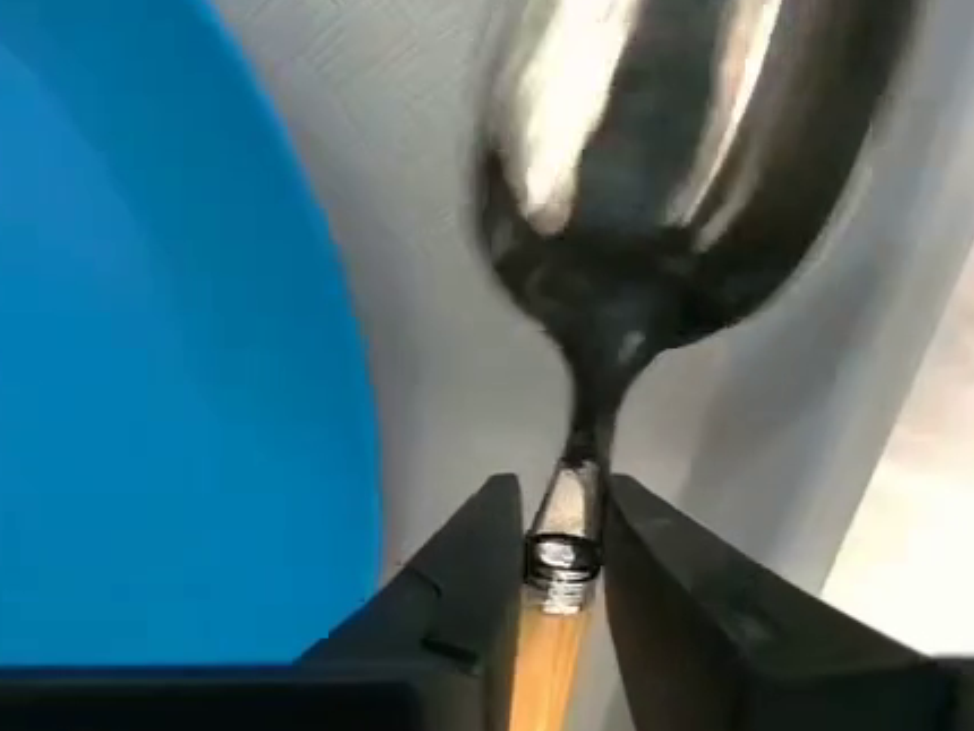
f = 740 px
1. If the hand keeps moving straight where it points, how far until the fingertips are level with the bowl at (57,349)? Measure in m. Just the number.
0.051
2. Starting from the current fingertip position, how should the arm move in the gripper frame to reach the plate at (14,327)? Measure in m. Just the number. Use signs: + is left and down and forward.
(0.114, -0.014, 0.053)
3. How should I move — left/right, up/down — so the gripper aims at the bowl at (57,349)? Measure in m. Just the number. Positive means left and down.
(0.105, -0.010)
4. Give the end-effector-frame move to the orange handle at (553,609), all three parts. Measure in m. Just the number. Positive means left and down and forward.
(0.004, 0.006, -0.014)
